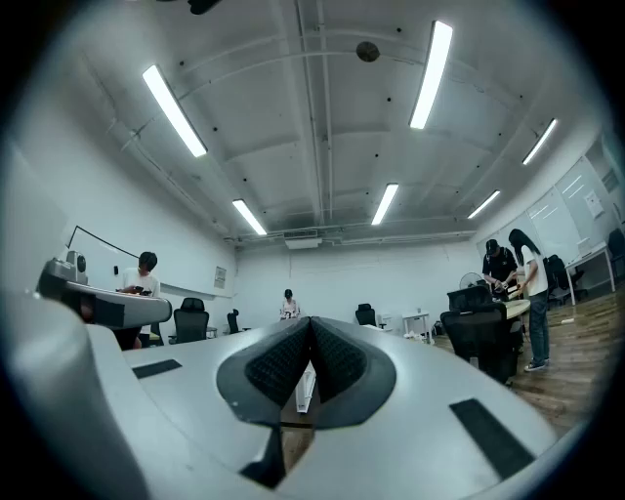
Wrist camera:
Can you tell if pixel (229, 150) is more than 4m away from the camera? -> nope
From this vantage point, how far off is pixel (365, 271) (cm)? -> It's 421.0cm away.
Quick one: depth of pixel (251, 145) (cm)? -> Estimated at 206.6cm.
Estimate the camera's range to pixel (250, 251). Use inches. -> 192.5in or so.
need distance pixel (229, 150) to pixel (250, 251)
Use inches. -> Around 134.8in, point to point.
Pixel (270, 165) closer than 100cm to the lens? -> nope
